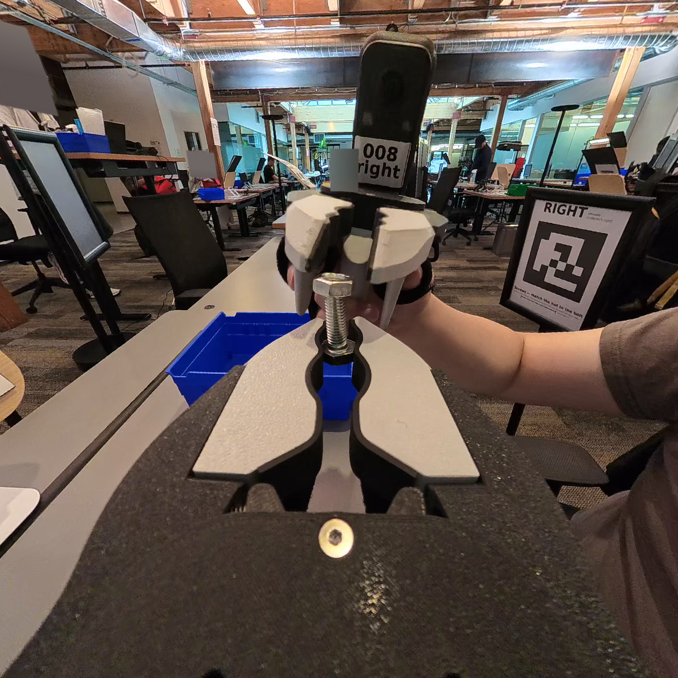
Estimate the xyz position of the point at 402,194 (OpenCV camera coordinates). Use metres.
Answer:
(0.049, -0.112, 0.221)

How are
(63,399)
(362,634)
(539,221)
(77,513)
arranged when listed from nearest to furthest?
(362,634)
(77,513)
(63,399)
(539,221)

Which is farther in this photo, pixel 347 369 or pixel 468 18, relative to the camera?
pixel 468 18

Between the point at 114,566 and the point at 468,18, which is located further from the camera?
the point at 468,18

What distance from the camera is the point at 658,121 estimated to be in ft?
16.004

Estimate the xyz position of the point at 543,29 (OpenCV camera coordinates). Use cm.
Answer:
(293.0, -442.7, 407.3)

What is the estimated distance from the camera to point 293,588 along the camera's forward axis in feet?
0.143

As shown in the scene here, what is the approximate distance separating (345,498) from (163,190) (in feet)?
12.412

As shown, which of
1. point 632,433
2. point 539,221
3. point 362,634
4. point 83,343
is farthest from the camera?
point 83,343

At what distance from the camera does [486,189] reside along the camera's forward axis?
4.417 meters

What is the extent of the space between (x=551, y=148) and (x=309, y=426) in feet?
22.964

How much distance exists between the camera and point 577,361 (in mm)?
303

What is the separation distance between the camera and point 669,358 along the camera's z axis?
0.259 m

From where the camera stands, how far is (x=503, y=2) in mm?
3919

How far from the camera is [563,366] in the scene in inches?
12.16

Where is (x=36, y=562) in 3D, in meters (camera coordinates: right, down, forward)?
(-0.322, 0.238, 0.303)

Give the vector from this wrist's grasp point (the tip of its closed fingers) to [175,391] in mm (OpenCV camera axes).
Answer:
(-309, 107, 395)

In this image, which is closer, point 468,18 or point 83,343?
point 83,343

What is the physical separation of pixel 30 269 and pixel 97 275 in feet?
8.450

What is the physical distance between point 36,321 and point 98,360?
1.249 metres

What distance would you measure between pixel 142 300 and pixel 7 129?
242.3 centimetres

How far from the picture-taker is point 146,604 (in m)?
0.042

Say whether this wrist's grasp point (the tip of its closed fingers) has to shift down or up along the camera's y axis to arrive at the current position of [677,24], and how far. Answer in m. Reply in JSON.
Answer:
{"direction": "up", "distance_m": 4.444}

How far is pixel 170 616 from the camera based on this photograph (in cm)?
4.1

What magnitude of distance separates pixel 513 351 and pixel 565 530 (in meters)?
0.317

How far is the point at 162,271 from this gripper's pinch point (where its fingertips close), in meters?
4.050

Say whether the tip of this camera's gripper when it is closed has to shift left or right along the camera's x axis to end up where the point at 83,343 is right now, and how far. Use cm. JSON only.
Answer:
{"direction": "left", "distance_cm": 185.3}
